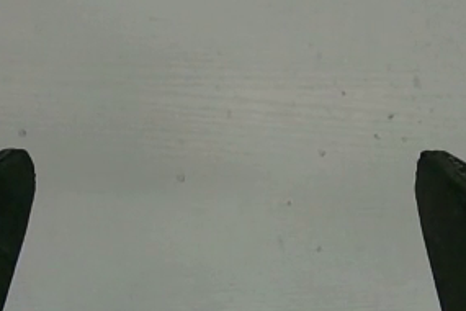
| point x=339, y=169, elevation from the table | 0cm. |
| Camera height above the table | 37cm. |
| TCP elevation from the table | 23cm. |
